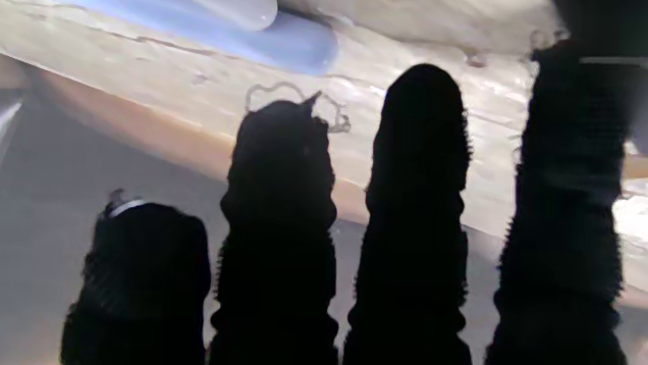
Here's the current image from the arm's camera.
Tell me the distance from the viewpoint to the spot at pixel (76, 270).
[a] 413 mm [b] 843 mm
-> [a]
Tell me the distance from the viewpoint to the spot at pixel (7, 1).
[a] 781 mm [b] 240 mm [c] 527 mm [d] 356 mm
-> [b]
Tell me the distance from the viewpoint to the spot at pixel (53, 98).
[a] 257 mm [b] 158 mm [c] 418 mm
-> [c]
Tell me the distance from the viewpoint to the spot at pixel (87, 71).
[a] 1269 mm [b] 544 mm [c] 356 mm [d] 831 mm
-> [c]
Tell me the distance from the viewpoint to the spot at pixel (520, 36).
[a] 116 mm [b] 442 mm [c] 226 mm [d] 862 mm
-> [a]
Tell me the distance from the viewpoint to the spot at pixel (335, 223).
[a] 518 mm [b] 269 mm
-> [a]
